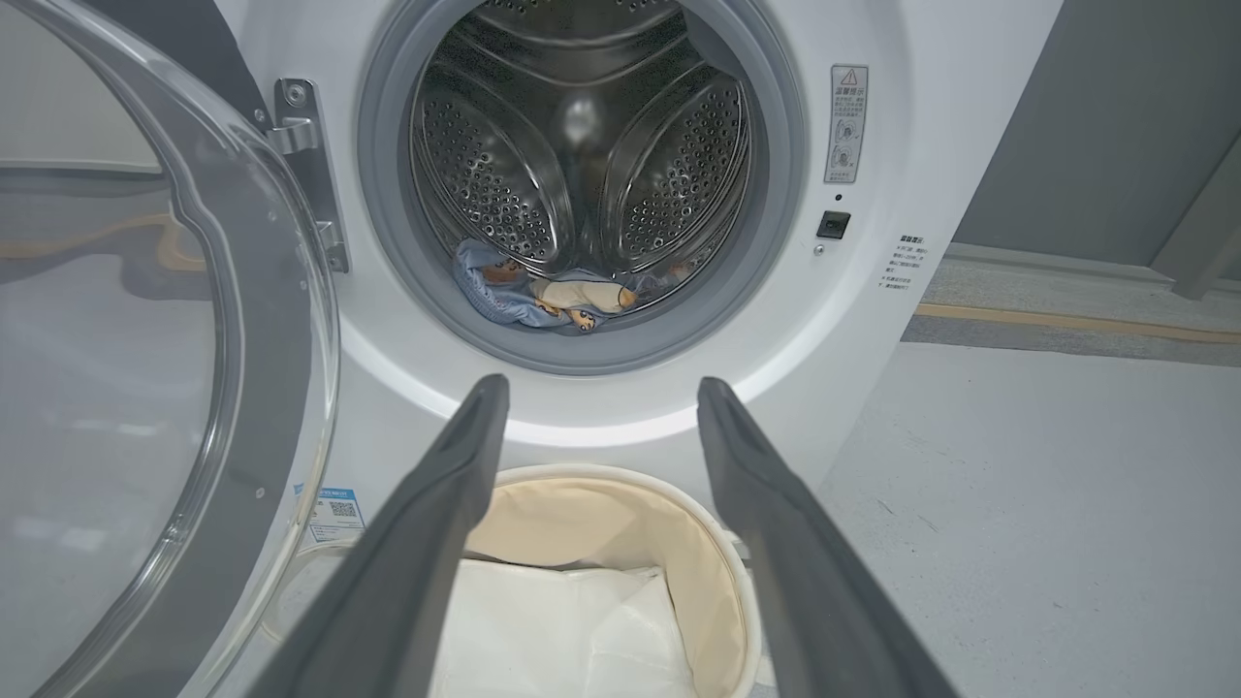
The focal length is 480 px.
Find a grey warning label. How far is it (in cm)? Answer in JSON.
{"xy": [850, 85], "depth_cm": 32.5}
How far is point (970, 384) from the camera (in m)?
1.103
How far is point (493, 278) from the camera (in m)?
0.460
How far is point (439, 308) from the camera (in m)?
0.406
